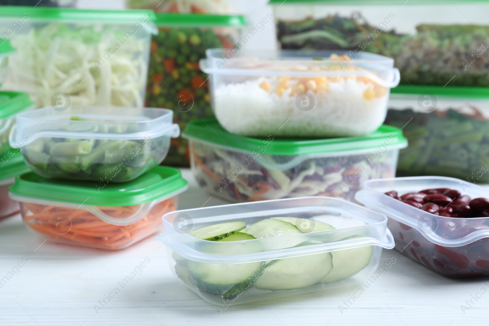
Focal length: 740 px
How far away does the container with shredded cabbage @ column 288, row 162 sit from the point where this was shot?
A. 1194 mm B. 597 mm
B. 597 mm
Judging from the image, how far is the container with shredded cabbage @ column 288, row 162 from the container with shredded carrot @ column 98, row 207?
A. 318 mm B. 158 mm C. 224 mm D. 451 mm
B. 158 mm
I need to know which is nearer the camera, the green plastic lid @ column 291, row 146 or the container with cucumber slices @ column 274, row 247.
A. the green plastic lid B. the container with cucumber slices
B. the container with cucumber slices
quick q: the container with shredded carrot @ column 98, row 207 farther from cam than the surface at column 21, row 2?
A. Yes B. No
B. No
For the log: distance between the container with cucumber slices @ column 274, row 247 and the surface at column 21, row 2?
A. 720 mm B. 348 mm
B. 348 mm
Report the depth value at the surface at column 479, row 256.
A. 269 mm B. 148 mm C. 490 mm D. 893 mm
C. 490 mm
